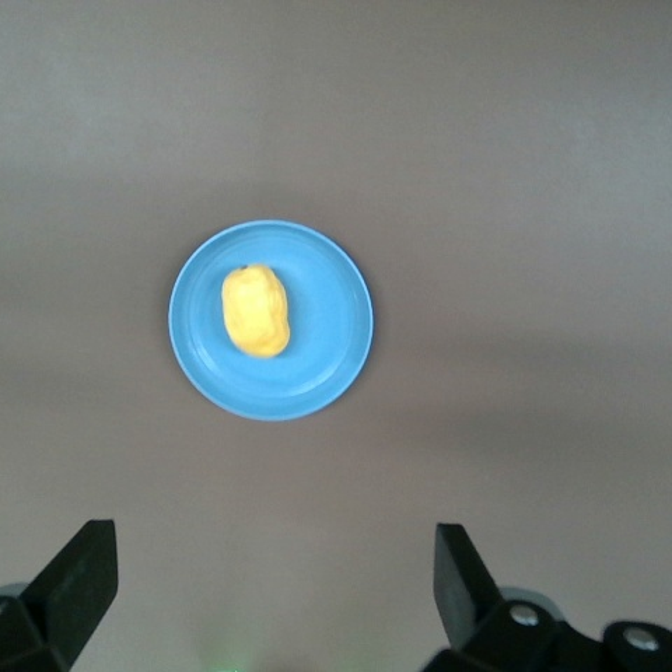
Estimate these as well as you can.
With the gripper opened to 49 centimetres, will the plate fit between the fingers? (Y/N)
Y
